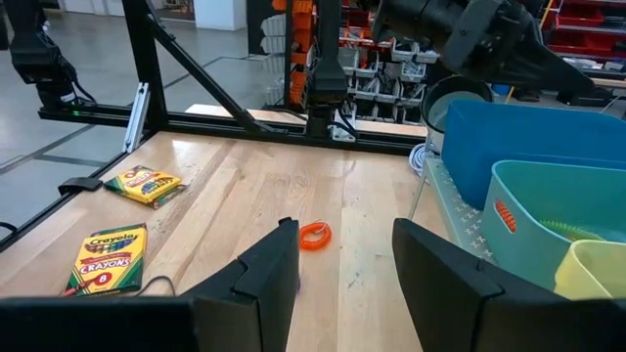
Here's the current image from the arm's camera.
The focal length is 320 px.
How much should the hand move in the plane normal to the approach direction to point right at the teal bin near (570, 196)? Right 8.1 inches, down 2.1 inches.
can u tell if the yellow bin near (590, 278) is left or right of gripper Right.
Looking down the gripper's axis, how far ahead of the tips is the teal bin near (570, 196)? ~5.8 inches.
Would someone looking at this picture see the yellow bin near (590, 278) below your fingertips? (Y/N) Y.
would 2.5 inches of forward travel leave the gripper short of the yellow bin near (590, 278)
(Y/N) N.
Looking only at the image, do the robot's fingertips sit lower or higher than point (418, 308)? Higher.
